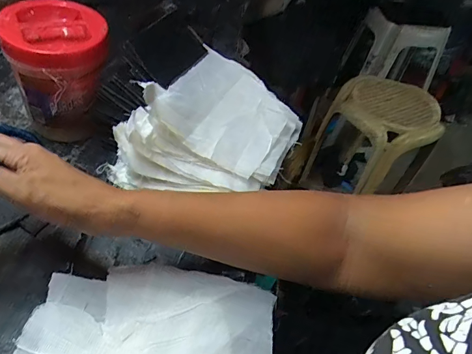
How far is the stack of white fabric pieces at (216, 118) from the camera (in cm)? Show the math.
Edges: (113, 126), (301, 125)
Actual span ~ 22.8 cm
Span in the image = sqrt((301 - 113)**2 + (126 - 125)**2) = 188 px
Focal length ~ 380 px
Depth = focal length * actual span / span in the image = 380 * 22.8 / 188 = 46.1 cm
